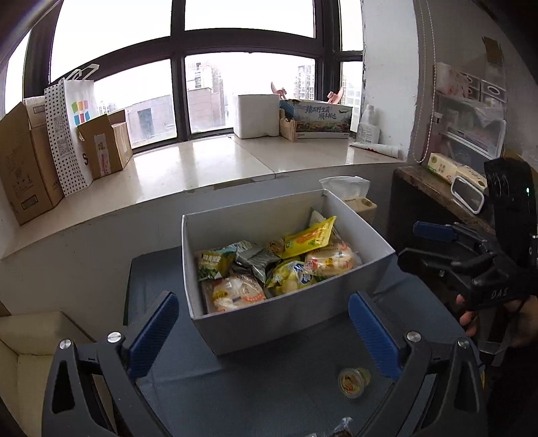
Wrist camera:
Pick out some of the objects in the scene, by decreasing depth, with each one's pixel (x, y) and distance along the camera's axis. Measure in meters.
1. white foam box: [256, 115]; 0.693 m
2. white plastic bottle: [367, 132]; 0.685 m
3. white tube: [392, 151]; 0.619 m
4. brown cardboard box: [107, 148]; 0.491 m
5. white foam box: [261, 222]; 0.398 m
6. yellow snack packet: [318, 236]; 0.342 m
7. packaged bread: [336, 258]; 0.302 m
8. green snack packet: [214, 264]; 0.298 m
9. packaged bread: [234, 291]; 0.287 m

